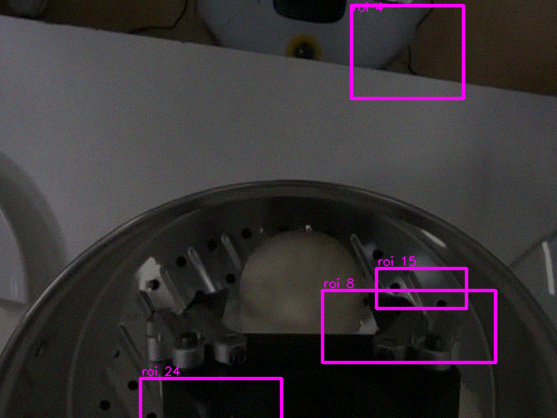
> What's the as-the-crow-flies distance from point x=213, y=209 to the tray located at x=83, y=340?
11.3 cm
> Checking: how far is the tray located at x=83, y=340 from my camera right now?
22.8 cm
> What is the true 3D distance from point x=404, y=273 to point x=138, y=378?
19.0 cm
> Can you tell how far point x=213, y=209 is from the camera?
23.8 cm
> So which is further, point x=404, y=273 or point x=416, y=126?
Point x=416, y=126
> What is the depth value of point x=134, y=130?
38.2 cm
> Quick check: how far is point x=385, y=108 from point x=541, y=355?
27.5 cm
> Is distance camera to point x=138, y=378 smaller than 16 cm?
Nope
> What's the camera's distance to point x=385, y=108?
38.9 cm
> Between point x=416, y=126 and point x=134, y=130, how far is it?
29.4 cm
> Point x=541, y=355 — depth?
17.9 cm
